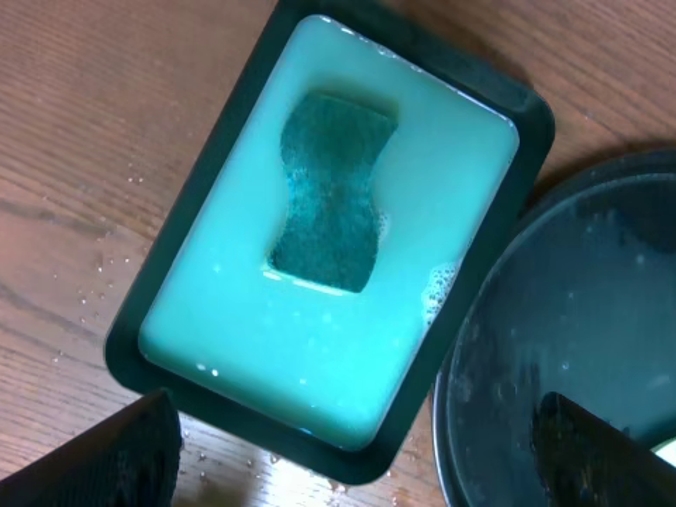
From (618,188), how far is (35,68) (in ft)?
1.31

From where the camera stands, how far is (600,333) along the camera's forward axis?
32.3 centimetres

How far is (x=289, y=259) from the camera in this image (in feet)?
0.92

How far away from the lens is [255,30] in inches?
11.93

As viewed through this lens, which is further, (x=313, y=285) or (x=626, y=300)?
(x=626, y=300)

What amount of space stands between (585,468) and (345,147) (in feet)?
0.76

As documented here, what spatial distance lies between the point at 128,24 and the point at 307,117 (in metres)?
0.13

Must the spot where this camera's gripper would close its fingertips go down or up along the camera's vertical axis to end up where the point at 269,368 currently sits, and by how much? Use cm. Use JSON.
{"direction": "down", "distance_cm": 4.3}

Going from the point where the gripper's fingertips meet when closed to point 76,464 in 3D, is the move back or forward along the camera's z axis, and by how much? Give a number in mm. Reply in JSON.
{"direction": "back", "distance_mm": 30}

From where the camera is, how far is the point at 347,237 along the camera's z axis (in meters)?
0.28

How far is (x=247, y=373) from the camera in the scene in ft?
1.00

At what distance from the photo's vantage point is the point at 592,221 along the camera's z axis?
317 millimetres

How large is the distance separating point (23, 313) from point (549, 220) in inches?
14.04

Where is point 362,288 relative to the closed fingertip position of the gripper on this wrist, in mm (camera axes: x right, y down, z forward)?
(13, -12, 192)

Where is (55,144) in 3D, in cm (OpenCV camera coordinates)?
(-17.9, -7.0, 29.6)

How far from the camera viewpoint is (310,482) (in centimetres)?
31.8

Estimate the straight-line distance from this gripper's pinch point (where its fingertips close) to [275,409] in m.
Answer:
0.23

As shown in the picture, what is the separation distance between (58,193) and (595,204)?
36.2 cm

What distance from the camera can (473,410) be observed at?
1.046ft

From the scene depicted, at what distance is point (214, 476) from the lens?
1.025 feet

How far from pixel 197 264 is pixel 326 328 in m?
0.09

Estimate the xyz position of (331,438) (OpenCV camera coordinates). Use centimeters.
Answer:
(-0.4, 12.6, 31.0)

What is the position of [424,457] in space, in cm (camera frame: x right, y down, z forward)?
(6.2, 14.5, 32.3)
